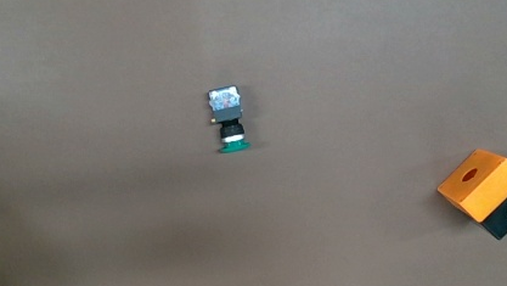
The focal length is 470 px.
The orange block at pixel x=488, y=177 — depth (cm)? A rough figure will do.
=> 52 centimetres
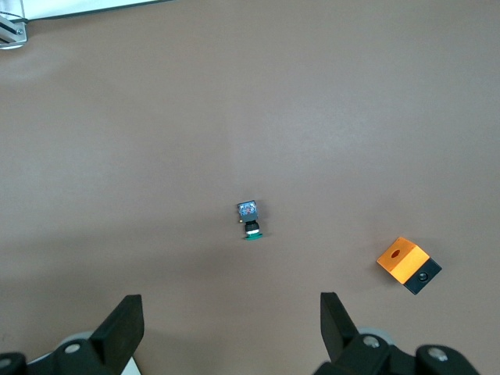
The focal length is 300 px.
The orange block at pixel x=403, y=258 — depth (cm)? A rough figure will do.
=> 55 centimetres
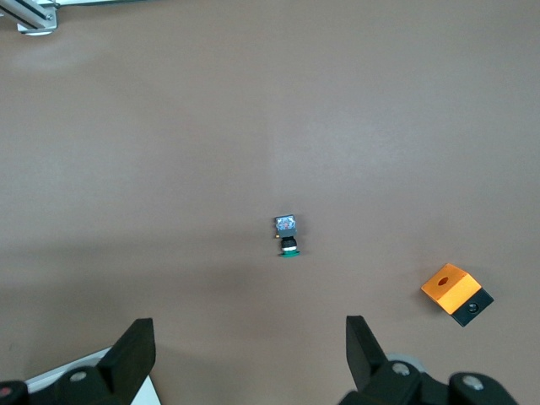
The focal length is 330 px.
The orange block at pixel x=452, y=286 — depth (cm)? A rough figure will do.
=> 55 centimetres
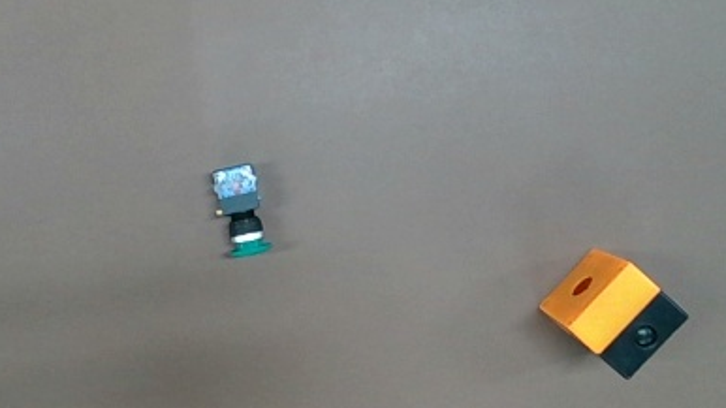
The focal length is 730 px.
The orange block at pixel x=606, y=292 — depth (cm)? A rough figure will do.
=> 57 centimetres
